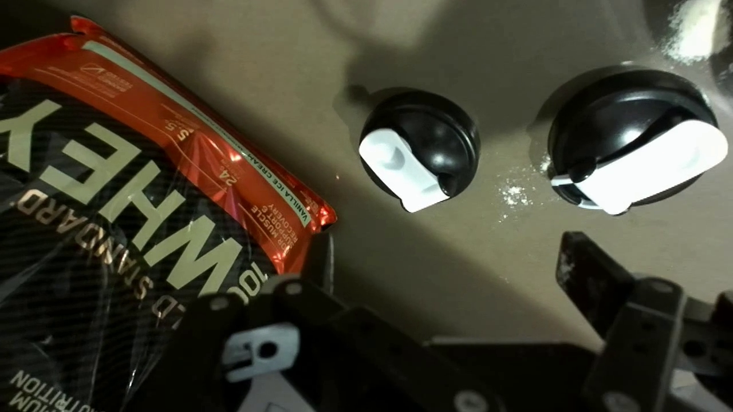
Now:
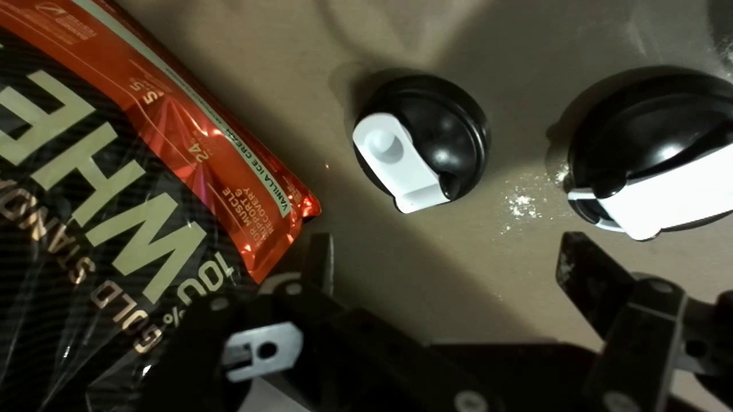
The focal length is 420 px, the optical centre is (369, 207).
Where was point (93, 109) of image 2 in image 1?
[139, 150]
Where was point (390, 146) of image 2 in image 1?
[393, 156]
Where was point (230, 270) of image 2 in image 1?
[265, 277]
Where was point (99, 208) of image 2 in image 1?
[152, 234]
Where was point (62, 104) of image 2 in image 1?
[114, 149]
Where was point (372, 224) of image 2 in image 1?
[383, 225]
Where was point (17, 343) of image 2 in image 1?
[100, 352]
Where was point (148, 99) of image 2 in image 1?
[181, 137]
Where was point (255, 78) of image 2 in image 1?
[269, 107]
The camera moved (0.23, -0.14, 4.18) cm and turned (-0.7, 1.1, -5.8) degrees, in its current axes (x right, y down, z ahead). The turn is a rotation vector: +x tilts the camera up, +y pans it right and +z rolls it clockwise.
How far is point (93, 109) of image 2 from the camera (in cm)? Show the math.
In image 1: (139, 150)
Lens distortion: small
Corrected for the turn = (139, 150) rotated by (0.7, -1.1, 5.8) degrees = (135, 120)
Shift in x = 135 - 93 = 42 px
Pixels from centre = 135 - 369 = -234 px
Depth = (focal length × move right - pixels from centre × move ahead) / shift = (420 × 0.23 - (-234) × 4.18) / 42 = (96.6 - (-978.12)) / 42 = 1074.72 / 42 = 25.6 cm
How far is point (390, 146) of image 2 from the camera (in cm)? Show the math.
In image 1: (393, 156)
Lens distortion: small
Corrected for the turn = (393, 156) rotated by (0.7, -1.1, 5.8) degrees = (390, 153)
Shift in y = 153 - 146 = 7 px, too small to triangulate
Estimated depth ≈ 26.1 cm
